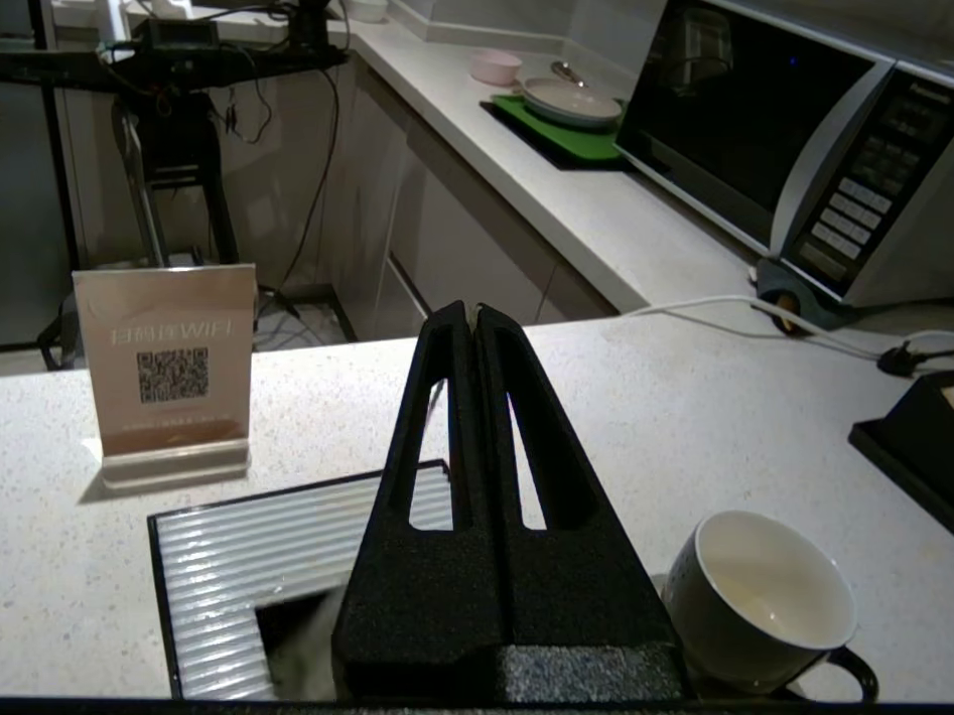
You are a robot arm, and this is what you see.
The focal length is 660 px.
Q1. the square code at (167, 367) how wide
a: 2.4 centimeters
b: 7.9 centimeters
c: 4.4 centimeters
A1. c

